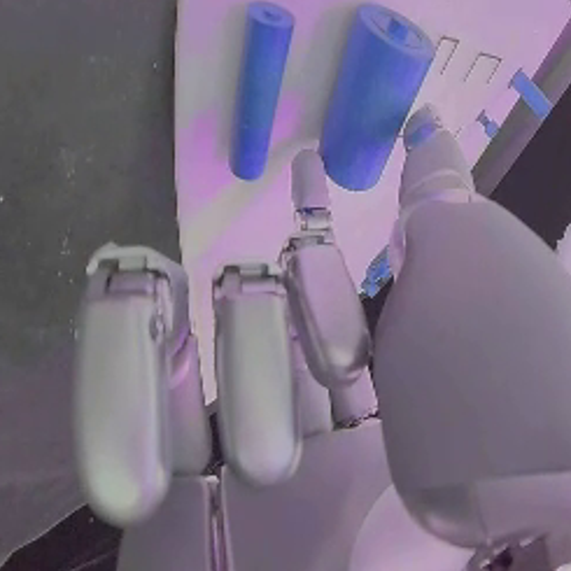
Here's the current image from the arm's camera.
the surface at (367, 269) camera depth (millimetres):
371
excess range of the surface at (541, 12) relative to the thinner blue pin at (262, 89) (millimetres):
71
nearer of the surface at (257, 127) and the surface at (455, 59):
surface at (257, 127)
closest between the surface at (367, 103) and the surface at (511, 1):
surface at (367, 103)
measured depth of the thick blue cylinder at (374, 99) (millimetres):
105
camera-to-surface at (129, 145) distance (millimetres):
99
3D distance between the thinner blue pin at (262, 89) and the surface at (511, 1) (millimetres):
186
